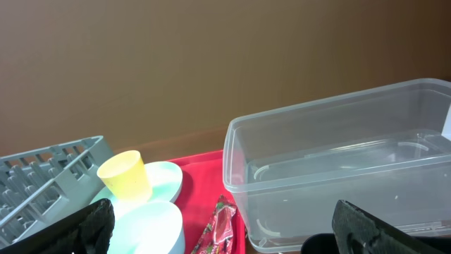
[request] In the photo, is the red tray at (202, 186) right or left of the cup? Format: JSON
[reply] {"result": "right"}
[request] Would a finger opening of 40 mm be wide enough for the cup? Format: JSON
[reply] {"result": false}
